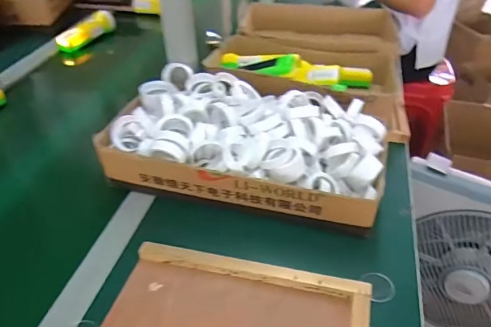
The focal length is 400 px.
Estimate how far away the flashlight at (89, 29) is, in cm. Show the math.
Endpoints: (57, 48), (114, 16)
Physical size ≈ 16.7 cm
Size in pixels = √((114 − 57)² + (48 − 16)²) = 65 px
Depth = focal length × physical size / size in pixels = 400 × 16.7 / 65 = 102.8 cm
